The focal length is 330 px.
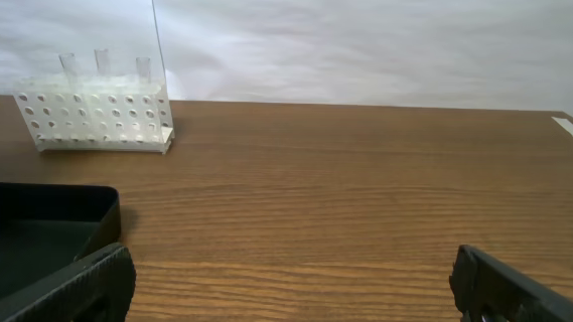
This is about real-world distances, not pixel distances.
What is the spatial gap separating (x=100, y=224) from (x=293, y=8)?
432 millimetres

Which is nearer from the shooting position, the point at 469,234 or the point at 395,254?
the point at 395,254

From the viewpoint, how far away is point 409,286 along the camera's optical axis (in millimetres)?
290

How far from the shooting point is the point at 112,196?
322 millimetres

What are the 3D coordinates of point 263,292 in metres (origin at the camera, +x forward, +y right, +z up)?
(0.281, -0.020, -0.113)

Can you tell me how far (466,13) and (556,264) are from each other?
0.41 meters

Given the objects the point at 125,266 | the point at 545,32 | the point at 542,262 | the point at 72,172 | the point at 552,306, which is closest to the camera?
the point at 552,306

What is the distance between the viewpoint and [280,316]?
263mm

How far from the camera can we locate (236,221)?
35.3 centimetres

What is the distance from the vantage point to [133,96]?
1.377 ft

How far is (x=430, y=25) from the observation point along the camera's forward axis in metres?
0.55

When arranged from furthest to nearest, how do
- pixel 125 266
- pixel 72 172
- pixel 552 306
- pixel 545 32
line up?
pixel 545 32 → pixel 72 172 → pixel 125 266 → pixel 552 306

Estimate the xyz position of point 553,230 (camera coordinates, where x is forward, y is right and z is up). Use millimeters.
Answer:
(356, 298, -78)

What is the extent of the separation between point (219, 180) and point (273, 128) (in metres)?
0.16

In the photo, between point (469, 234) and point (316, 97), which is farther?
point (316, 97)

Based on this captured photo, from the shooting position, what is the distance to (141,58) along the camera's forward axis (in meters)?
0.57

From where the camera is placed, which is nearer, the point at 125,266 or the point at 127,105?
the point at 125,266

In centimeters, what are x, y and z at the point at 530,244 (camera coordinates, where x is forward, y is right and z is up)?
(33.8, 25.8, -8.8)

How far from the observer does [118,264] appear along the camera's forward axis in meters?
0.09

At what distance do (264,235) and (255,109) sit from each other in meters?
0.31

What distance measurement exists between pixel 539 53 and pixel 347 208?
0.50 metres

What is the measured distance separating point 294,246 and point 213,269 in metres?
0.08

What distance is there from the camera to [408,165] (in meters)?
0.46
